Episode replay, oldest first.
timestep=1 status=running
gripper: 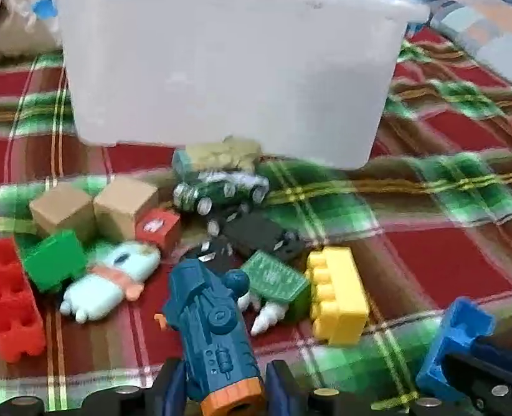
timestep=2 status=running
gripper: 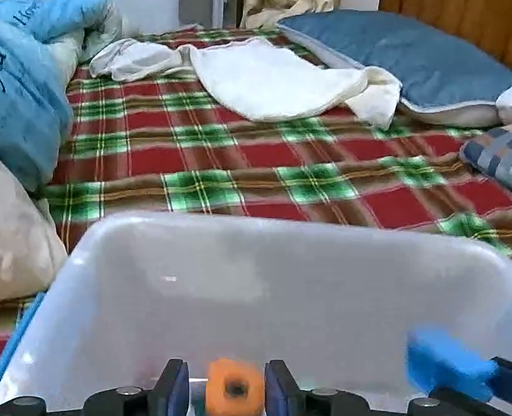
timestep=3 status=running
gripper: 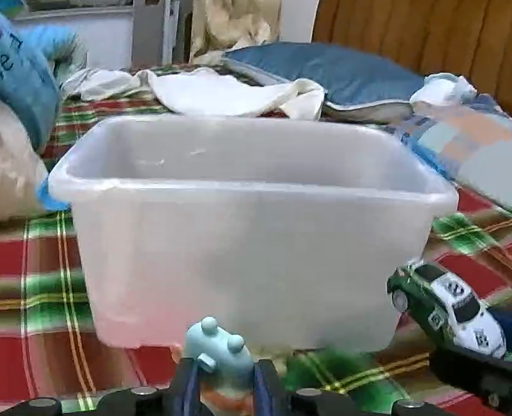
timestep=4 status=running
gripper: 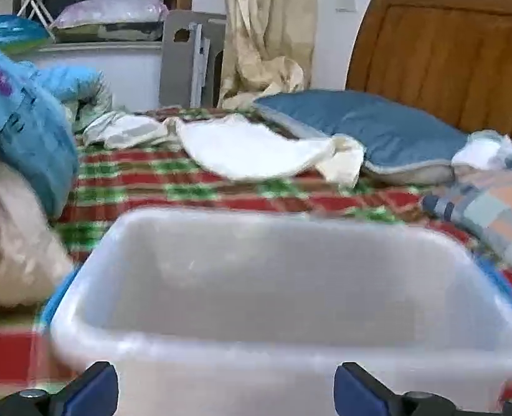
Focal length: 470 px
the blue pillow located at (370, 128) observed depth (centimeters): 104.3
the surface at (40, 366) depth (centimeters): 35.2
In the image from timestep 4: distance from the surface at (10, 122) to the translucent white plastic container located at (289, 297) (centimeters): 33.2
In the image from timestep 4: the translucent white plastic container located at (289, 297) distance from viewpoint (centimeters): 37.5
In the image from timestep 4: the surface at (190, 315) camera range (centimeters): 37.6
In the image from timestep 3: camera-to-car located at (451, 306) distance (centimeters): 17.4
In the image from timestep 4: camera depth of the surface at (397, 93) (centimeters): 140.9
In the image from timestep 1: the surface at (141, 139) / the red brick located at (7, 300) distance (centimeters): 18.6
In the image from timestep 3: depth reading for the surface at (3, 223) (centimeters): 47.8
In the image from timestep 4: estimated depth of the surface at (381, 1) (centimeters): 152.8
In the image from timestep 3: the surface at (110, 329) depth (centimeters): 32.0
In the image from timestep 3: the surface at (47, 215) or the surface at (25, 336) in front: surface at (25, 336)
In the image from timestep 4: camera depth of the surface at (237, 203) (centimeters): 76.1
